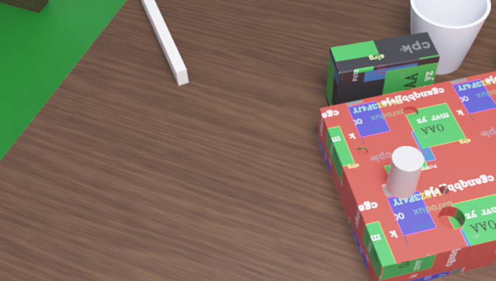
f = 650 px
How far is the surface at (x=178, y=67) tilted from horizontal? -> about 0 degrees
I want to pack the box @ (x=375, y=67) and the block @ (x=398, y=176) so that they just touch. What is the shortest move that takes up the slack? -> about 0.01 meters
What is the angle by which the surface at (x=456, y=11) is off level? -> about 81 degrees
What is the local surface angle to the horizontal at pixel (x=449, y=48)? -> about 81 degrees
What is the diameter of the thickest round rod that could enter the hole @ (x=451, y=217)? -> about 0.02 meters
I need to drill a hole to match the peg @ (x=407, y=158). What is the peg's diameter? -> about 0.03 meters
